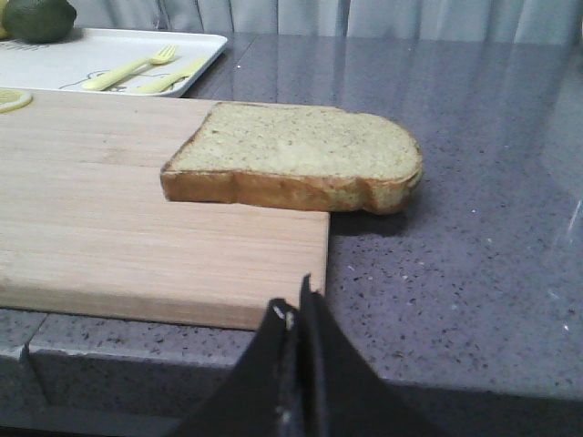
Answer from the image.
### How much further along its pointing direction must the tool tip go to reach the level of the bread at column 291, row 155? [cm] Round it.
16 cm

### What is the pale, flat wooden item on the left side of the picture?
It looks like a wooden cutting board.

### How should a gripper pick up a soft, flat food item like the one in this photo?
Gently, without squeezing hard.

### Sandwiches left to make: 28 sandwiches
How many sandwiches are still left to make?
28 sandwiches

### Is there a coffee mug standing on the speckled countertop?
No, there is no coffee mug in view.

